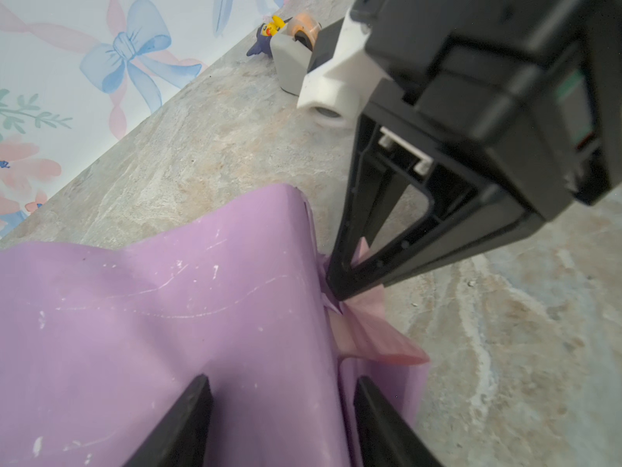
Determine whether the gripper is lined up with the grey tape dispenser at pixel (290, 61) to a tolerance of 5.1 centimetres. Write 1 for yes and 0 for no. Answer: 0
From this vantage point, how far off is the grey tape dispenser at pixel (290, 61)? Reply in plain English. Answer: Approximately 28.2 centimetres.
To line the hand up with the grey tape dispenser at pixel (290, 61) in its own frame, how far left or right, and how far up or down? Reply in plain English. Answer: Shift 0.9 centimetres to the right and 12.2 centimetres up.
